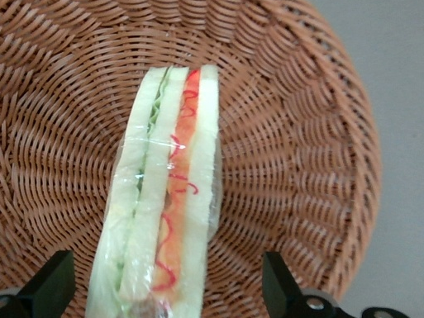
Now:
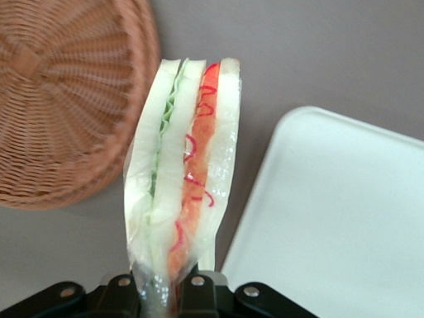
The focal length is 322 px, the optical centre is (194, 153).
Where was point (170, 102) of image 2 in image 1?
moved
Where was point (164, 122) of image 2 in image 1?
moved
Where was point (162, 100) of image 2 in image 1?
moved
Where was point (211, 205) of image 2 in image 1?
moved
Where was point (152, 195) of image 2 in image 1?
moved
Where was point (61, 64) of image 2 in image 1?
hidden
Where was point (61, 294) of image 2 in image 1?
on the gripper
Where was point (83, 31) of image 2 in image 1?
[241, 167]
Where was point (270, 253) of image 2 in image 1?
out of view
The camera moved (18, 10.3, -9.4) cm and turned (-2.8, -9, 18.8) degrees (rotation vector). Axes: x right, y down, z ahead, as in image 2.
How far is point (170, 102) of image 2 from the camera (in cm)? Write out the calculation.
Match in image 1: it moved, so can't triangulate
Depth ≈ 16.8 cm
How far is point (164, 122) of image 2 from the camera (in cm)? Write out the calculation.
Match in image 1: it moved, so can't triangulate
Depth ≈ 15.9 cm
